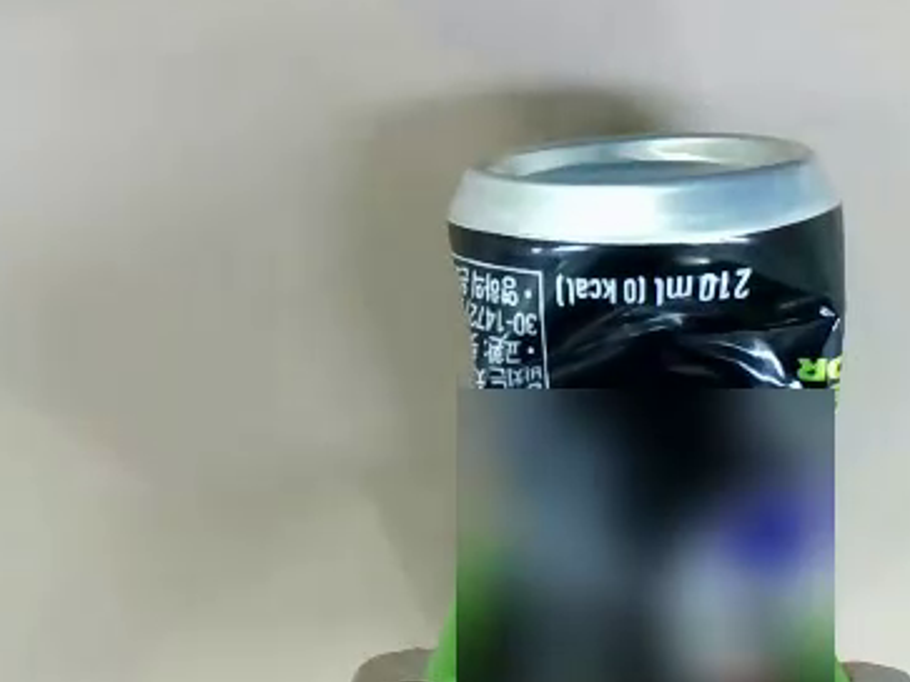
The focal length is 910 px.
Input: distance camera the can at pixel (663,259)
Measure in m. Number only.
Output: 0.105
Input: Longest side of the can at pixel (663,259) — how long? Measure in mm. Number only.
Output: 49
